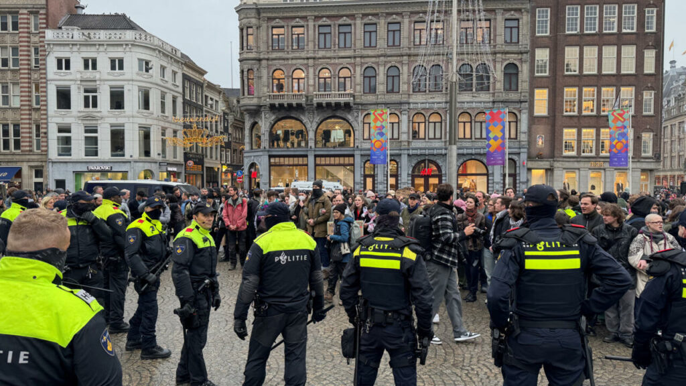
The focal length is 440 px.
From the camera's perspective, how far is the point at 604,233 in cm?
699

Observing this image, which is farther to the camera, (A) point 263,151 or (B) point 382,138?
(A) point 263,151

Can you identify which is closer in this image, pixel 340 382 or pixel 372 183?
pixel 340 382

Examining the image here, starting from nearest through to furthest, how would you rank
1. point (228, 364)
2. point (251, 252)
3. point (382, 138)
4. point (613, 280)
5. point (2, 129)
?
point (613, 280), point (251, 252), point (228, 364), point (382, 138), point (2, 129)

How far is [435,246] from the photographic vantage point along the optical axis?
21.5 feet

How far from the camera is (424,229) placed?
656cm

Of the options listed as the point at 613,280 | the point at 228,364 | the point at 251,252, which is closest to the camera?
the point at 613,280

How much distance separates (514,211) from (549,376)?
14.2 feet

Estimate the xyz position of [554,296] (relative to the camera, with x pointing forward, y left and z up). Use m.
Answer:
(3.56, -1.71, -0.84)

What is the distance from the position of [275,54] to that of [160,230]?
111ft

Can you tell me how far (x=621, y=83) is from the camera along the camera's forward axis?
35.7 meters

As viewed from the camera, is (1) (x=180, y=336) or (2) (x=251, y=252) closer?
(2) (x=251, y=252)

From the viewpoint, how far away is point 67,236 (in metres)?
2.23

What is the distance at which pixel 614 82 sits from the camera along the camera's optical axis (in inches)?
1407

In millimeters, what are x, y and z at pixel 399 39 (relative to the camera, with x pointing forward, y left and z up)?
(36719, -4716, 12752)

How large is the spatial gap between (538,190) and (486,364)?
3150 mm

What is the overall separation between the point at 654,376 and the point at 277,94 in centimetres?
3586

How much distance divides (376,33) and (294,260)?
35.5m

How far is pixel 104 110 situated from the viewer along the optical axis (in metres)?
36.6

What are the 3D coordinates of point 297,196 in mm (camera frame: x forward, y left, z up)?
(13836, 1440, -95)

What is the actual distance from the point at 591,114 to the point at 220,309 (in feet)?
121

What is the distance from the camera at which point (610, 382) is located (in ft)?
17.5

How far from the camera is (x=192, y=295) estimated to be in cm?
498
